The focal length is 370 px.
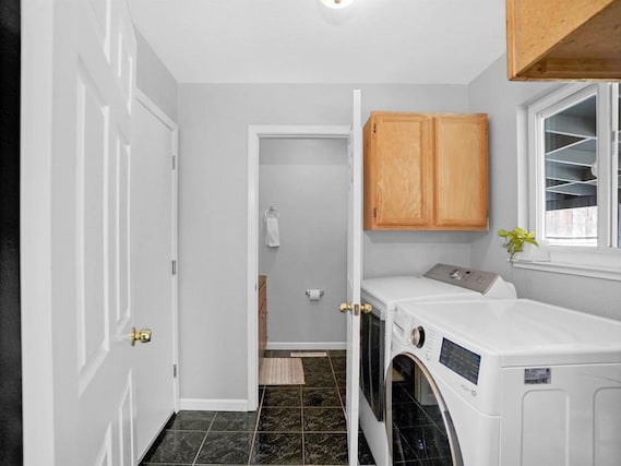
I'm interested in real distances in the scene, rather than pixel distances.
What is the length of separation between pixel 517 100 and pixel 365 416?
2.05 metres

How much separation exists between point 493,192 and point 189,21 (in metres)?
2.04

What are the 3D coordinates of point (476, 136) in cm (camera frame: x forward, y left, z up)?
(237, -105, 61)

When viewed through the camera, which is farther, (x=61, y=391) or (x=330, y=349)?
(x=330, y=349)

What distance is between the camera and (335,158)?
13.4 ft

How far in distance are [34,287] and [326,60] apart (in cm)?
225

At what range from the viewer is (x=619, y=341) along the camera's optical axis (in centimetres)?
109

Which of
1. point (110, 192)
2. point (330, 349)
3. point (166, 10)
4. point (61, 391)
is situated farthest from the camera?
point (330, 349)

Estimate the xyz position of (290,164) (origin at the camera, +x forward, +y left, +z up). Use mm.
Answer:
(4076, 223, 765)

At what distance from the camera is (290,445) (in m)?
2.23

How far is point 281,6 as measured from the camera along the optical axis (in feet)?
5.77

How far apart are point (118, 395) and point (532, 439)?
1083 mm

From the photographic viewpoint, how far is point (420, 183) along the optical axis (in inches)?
92.9

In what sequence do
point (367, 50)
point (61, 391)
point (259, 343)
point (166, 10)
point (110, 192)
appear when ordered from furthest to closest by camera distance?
point (259, 343) > point (367, 50) > point (166, 10) > point (110, 192) > point (61, 391)

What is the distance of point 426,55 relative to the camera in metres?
2.29

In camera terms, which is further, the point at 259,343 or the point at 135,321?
the point at 259,343

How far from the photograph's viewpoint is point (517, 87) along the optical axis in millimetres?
2119

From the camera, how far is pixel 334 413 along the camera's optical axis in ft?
8.59

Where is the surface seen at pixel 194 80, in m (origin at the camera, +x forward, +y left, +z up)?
(2.61, 0.83, 1.10)

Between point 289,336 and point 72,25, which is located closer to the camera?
point 72,25

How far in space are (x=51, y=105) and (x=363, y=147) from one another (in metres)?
2.23

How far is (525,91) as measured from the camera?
2062mm

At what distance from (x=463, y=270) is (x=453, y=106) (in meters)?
1.25
